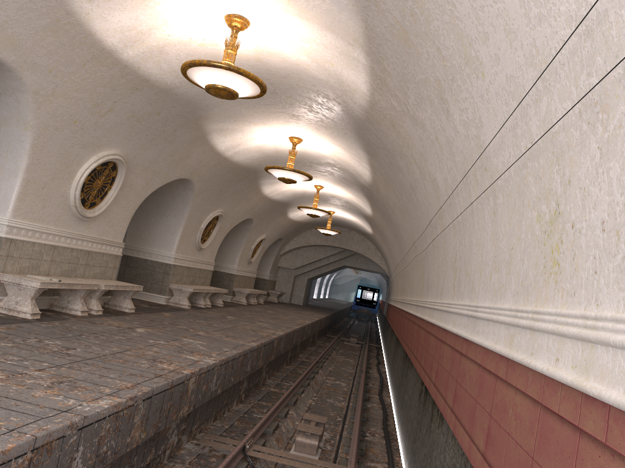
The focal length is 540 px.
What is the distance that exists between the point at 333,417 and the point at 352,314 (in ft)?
149

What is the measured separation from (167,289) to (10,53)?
26.0 ft

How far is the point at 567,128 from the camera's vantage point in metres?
2.11

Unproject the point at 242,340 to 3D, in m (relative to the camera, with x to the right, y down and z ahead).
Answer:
(-1.18, 1.78, 9.07)

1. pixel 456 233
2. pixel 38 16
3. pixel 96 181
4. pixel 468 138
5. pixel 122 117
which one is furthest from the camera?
pixel 96 181

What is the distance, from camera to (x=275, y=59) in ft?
23.8

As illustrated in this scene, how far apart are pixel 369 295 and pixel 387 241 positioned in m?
29.9

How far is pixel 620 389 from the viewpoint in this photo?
151 cm

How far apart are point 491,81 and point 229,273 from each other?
16519 millimetres

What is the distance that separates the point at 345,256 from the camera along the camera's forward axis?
87.8 ft

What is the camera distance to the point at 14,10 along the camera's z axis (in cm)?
538

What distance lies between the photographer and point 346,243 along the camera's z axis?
992 inches

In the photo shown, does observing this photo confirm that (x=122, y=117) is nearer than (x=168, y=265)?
Yes

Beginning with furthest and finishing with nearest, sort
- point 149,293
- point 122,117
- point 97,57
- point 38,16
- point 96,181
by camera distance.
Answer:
point 149,293
point 96,181
point 122,117
point 97,57
point 38,16

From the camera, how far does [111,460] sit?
4.12 meters

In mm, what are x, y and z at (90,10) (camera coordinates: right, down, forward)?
(-2407, -2427, 5856)

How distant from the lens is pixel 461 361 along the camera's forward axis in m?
4.06

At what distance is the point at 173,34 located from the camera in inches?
264

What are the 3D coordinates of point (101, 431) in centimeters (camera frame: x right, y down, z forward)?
(-150, 141, 386)

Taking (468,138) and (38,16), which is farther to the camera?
(38,16)

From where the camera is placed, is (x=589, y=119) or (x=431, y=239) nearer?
(x=589, y=119)

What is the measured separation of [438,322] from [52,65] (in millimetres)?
5287

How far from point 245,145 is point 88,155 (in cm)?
391
